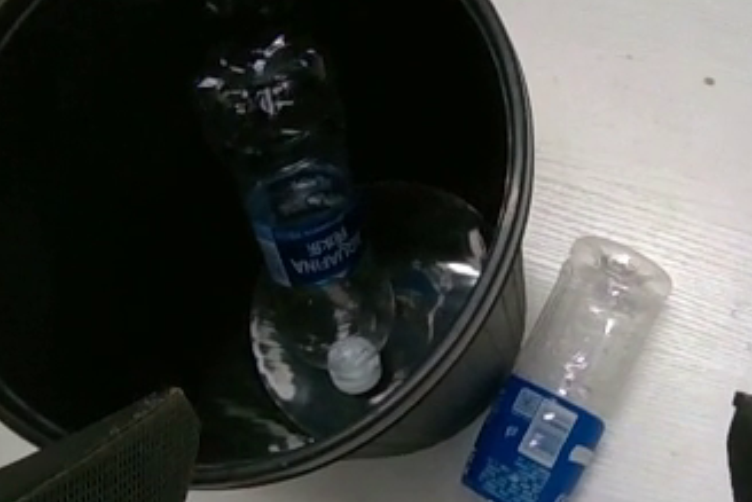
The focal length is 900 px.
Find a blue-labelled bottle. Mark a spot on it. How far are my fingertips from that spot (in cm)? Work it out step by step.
Where the fingertips would meet: pixel (457, 409), depth ≈ 14.9 cm
Blue-labelled bottle: pixel (537, 438), depth ≈ 49.7 cm
Forward = object depth − fingertip depth = 49.7 − 14.9 = 34.8 cm
Right of the fingertips ≈ 2.9 cm
Down from the fingertips ≈ 5.5 cm
Straight-line distance = √(forward² + right² + down²) = √(34.8² + 2.9² + 5.5²) = 35.4 cm
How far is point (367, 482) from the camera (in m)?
0.566
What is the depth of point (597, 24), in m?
0.613
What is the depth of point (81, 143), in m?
0.414
